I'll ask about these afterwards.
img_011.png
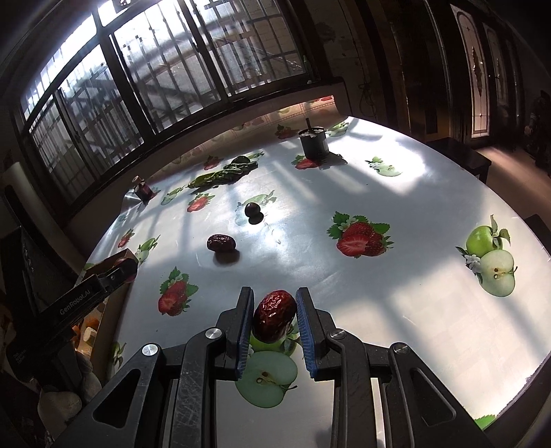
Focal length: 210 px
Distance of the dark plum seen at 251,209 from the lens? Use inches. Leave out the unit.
13.4
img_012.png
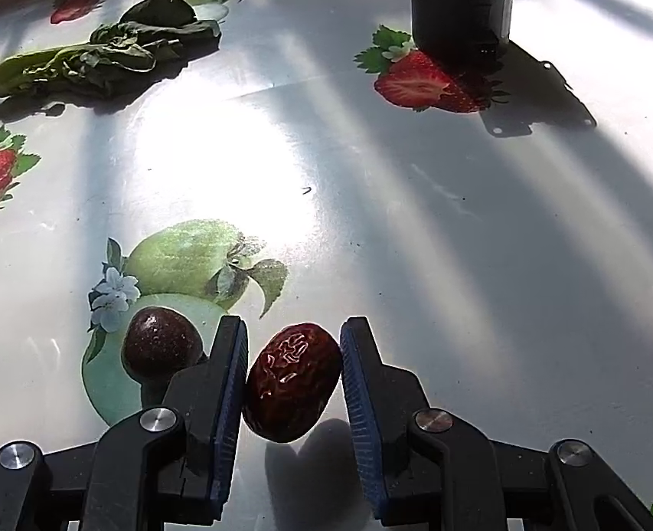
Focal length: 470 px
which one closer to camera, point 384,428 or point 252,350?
point 384,428
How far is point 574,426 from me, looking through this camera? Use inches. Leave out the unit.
4.9
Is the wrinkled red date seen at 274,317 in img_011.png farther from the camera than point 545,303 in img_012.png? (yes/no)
No
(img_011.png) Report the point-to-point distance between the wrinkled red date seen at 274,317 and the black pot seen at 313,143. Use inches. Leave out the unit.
15.9
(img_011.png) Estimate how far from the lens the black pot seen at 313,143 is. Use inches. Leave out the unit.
16.3
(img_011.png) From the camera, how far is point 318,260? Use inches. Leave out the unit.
9.5
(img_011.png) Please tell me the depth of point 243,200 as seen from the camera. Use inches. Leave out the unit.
15.9
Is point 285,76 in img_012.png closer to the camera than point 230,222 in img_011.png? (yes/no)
Yes
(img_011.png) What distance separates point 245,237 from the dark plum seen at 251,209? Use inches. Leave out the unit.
2.0
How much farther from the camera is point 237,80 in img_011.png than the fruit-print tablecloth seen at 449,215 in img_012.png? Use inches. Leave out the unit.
36.4
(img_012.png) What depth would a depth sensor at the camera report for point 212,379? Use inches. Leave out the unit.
3.7
